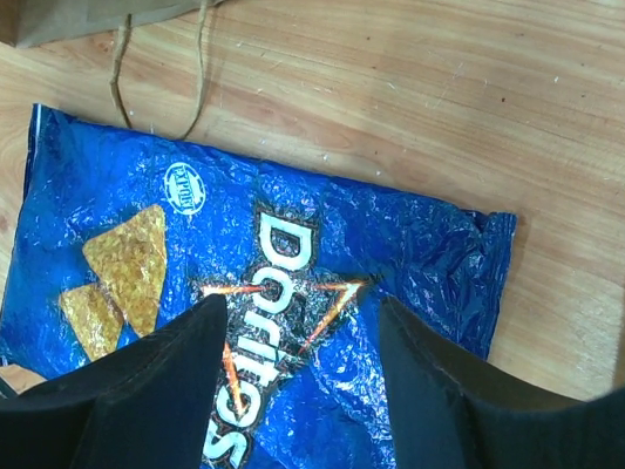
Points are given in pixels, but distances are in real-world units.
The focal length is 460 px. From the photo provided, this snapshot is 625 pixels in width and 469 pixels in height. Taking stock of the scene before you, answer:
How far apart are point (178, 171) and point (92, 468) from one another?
20.7cm

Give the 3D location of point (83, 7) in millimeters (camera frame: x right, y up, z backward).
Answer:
(-157, 156, -317)

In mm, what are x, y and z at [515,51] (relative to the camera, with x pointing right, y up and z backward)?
(84, 76, -188)

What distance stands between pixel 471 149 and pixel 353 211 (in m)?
0.06

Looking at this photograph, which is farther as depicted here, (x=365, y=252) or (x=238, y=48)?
(x=238, y=48)

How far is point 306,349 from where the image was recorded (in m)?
0.23

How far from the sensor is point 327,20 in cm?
22.9

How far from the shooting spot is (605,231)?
0.17 m

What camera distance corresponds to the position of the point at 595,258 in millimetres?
174

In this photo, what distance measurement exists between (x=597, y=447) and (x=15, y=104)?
0.42 meters

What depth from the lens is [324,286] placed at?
0.22 m

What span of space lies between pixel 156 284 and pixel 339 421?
0.13 metres

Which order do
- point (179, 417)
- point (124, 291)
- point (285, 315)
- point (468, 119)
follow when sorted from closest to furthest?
point (179, 417) → point (468, 119) → point (285, 315) → point (124, 291)

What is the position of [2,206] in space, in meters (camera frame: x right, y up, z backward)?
(-0.245, 0.022, -0.362)

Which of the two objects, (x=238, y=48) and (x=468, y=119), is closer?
(x=468, y=119)

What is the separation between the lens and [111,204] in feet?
0.91

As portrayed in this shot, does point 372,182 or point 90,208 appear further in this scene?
point 90,208

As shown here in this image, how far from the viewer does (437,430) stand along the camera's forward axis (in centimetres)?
7.5

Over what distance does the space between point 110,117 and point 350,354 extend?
0.723ft

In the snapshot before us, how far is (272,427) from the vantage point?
0.23m

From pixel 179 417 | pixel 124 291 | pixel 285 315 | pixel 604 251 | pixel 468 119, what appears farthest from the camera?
pixel 124 291

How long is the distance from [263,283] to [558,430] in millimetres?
203

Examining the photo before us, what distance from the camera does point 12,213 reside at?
1.169 ft
